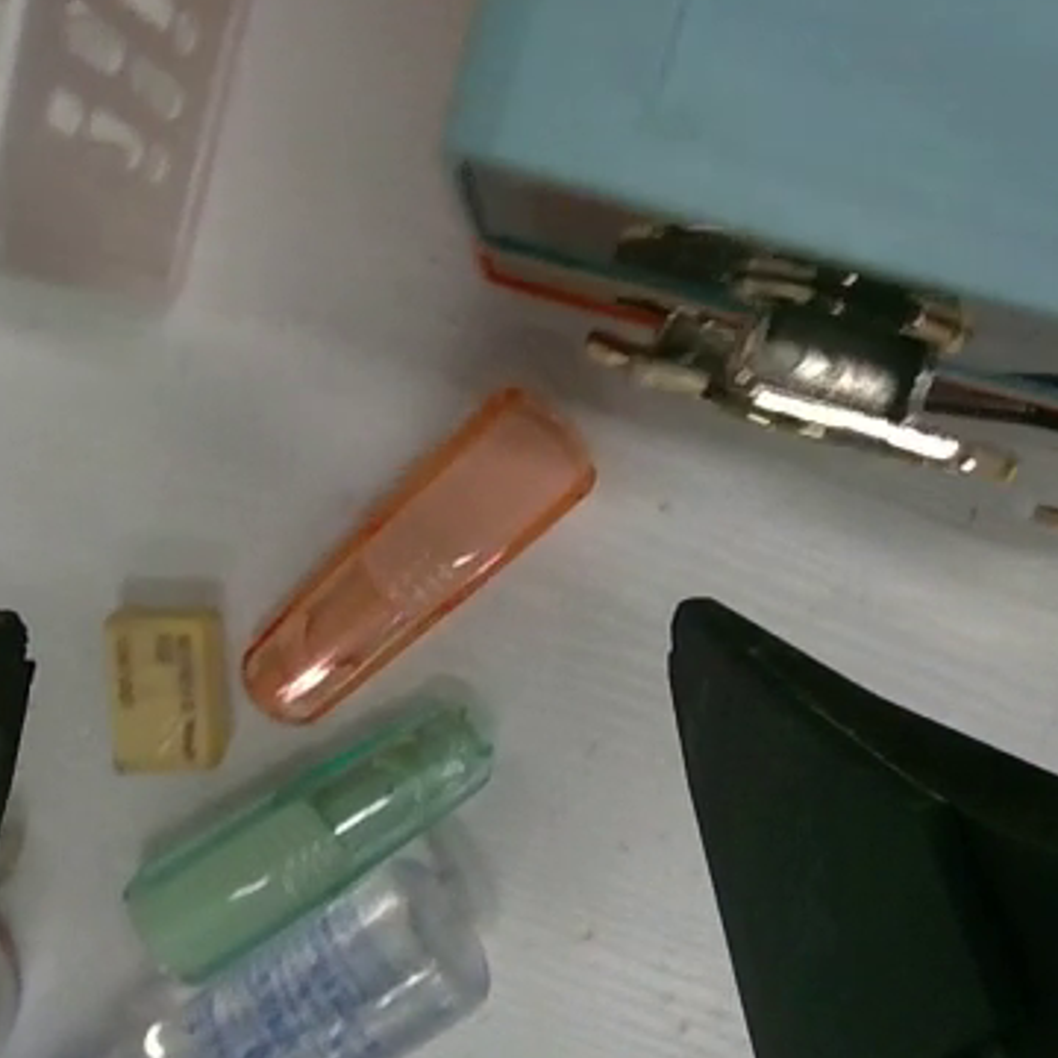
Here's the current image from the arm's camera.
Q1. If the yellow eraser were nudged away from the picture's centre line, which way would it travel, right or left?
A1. left

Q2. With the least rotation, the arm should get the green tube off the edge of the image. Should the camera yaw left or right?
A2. right

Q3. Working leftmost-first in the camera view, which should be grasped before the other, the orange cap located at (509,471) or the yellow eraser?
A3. the yellow eraser

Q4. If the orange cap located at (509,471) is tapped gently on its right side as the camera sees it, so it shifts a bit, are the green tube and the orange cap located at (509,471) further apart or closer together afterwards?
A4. closer together

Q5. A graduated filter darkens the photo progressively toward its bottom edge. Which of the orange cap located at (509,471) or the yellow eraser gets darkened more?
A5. the yellow eraser

